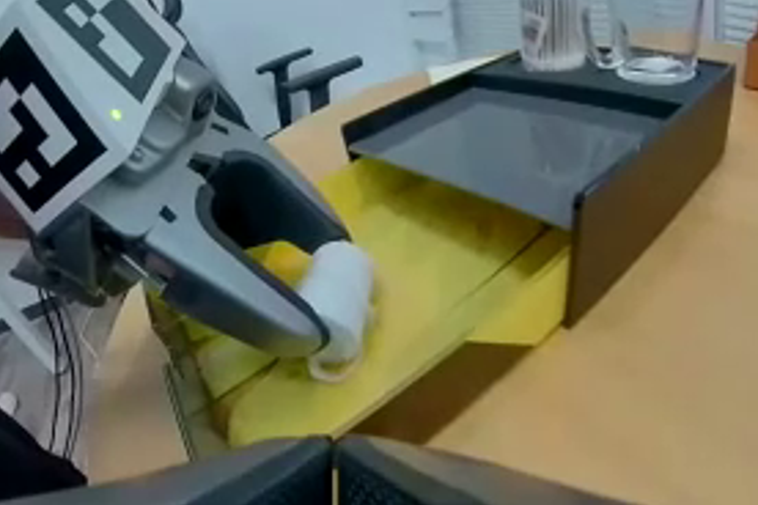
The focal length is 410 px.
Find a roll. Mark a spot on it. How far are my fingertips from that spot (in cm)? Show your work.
Where the fingertips would meet: at (319, 432), depth ~ 10.7 cm
Roll: at (336, 284), depth ~ 21.4 cm
Ahead = object depth - fingertip depth = 21.4 - 10.7 = 10.7 cm
Right of the fingertips ~ 0.2 cm
Down from the fingertips ~ -2.9 cm
Total distance = sqrt(ahead**2 + right**2 + down**2) = sqrt(10.7**2 + 0.2**2 + (-2.9)**2) = 11.1 cm
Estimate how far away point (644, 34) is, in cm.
24.4
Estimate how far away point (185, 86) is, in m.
0.17
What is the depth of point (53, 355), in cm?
141.9
